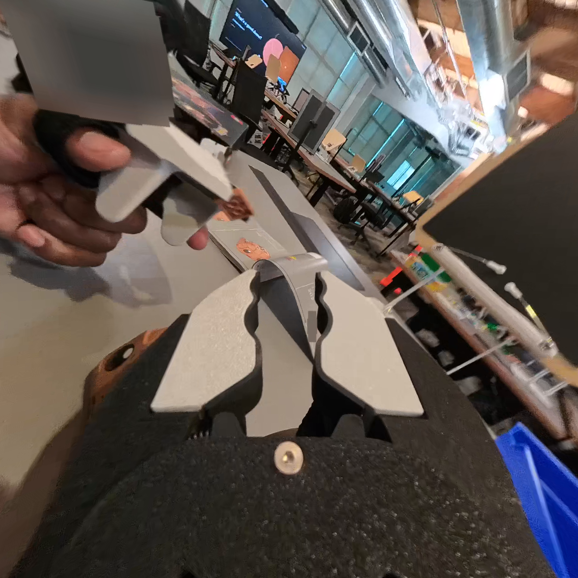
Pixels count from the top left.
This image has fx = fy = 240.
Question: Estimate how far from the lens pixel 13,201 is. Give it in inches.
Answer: 5.8 in

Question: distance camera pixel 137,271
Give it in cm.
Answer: 23.2 cm

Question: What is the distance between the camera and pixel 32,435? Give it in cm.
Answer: 12.8 cm

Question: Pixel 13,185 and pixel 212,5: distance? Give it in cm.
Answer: 750.7 cm

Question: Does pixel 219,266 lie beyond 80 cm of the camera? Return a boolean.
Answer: False

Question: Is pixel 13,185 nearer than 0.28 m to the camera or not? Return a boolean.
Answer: True

